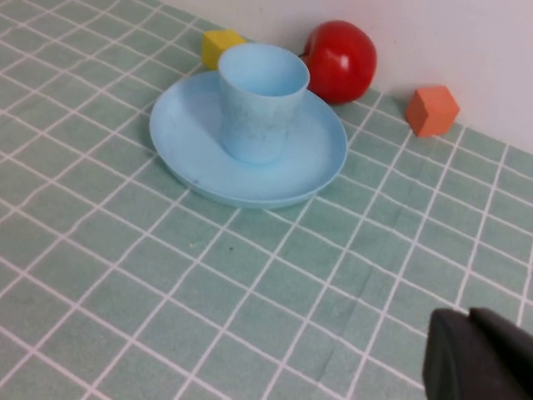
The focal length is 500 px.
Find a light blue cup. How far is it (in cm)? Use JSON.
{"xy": [260, 100], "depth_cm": 40.4}
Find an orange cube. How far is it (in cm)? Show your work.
Location: (432, 109)
Endpoints: (430, 86), (434, 134)
Apparent size = √((434 − 430)² + (134 − 86)²) = 48 px
Actual size ≈ 5.2 cm
Distance = focal length × actual size ÷ apparent size = 500 × 5.2 ÷ 48 = 54.2 cm
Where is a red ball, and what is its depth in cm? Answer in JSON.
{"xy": [341, 61], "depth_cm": 50.6}
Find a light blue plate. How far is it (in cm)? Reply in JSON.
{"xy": [187, 137], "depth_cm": 48.3}
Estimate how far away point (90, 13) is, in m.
0.597
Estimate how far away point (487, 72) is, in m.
0.518
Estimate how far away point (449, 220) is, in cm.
46.2
